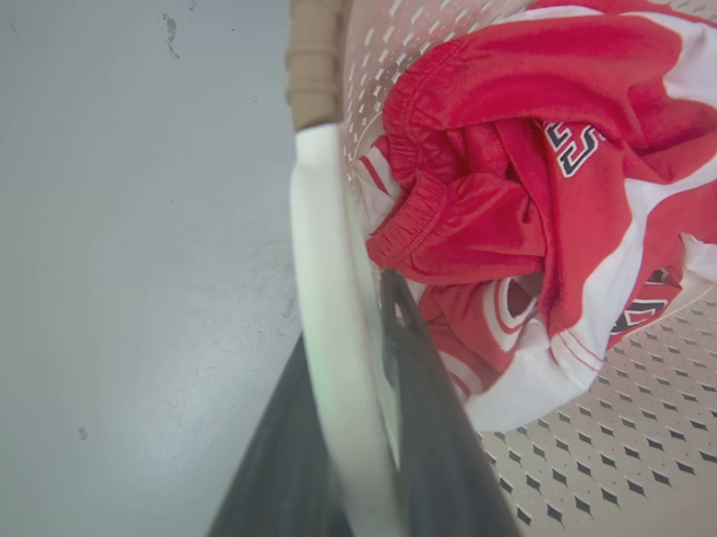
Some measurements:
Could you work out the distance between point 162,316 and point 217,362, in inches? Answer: Estimated: 3.7 in.
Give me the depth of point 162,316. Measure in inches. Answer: Roughly 16.5 in from the viewpoint.
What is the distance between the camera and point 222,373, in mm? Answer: Point 222,373 sits about 377 mm away.
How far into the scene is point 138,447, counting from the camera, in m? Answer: Looks like 0.362 m.
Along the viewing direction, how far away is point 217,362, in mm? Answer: Somewhere near 386 mm.
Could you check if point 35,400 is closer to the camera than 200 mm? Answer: Nope.
